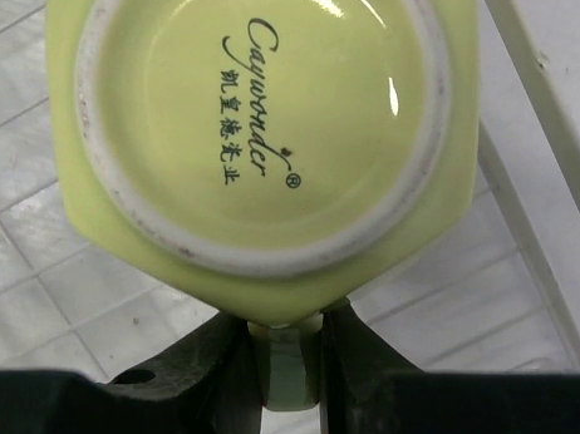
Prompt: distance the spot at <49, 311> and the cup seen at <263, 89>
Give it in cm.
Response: 20.1 centimetres

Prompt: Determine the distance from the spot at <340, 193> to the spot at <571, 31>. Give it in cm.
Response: 18.8 centimetres

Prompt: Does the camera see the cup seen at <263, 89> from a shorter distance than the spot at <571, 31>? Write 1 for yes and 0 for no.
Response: 1

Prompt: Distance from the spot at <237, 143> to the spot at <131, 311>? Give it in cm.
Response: 17.5 centimetres

